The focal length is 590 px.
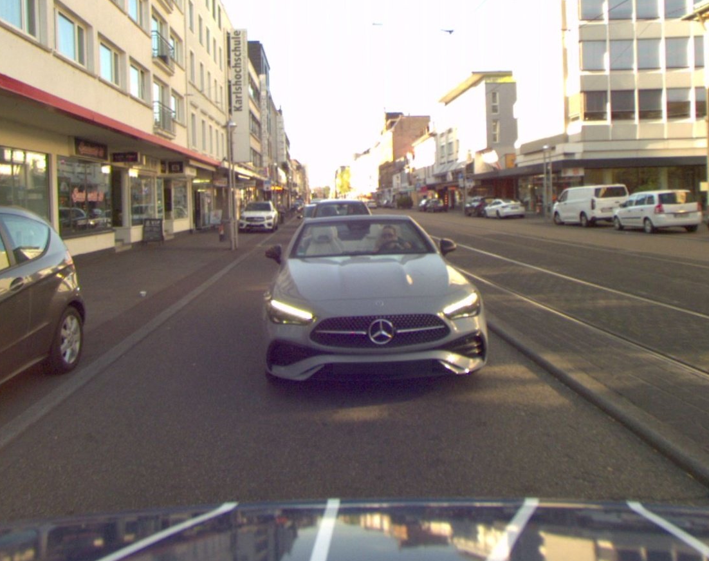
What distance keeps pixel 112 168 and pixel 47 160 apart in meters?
4.44

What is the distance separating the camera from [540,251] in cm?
1632

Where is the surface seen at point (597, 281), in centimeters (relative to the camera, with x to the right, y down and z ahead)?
(427, -4, 1059)

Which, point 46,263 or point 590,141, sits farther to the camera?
point 590,141

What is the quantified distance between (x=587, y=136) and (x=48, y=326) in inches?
1480

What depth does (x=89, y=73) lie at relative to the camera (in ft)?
53.0

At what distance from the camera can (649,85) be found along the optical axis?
120 ft

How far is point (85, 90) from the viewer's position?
15.6m

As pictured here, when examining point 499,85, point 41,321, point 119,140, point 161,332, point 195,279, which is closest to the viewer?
point 41,321

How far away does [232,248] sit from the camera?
766 inches

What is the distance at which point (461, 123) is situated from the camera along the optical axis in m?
68.9

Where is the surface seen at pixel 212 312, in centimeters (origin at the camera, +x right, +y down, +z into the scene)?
(-224, 46, 922)

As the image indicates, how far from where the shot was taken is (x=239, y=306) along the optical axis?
9709 millimetres

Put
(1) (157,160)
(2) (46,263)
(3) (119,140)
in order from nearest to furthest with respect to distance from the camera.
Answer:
(2) (46,263) → (3) (119,140) → (1) (157,160)

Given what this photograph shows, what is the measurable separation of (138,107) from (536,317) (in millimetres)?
17455

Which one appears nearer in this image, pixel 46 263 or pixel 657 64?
pixel 46 263

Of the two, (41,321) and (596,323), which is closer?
(41,321)

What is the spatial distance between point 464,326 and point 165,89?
23732 mm

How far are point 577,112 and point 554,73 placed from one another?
356cm

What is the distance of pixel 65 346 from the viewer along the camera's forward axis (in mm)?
5463

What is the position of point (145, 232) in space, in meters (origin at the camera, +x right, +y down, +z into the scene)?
(-7.70, -1.84, 21.20)

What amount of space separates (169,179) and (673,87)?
31448mm

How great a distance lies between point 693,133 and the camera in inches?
1450
